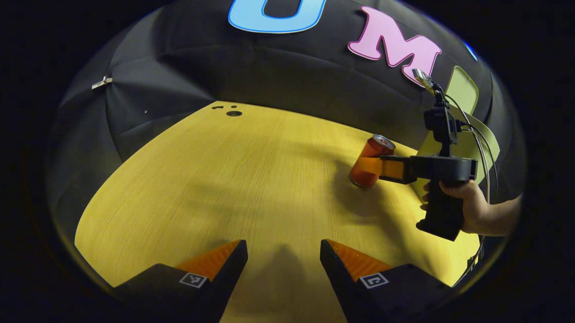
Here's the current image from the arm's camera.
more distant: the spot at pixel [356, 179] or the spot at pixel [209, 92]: the spot at pixel [209, 92]
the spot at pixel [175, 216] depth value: 7.1 inches
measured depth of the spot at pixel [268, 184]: 10.8 inches
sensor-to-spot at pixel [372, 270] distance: 2.9 inches
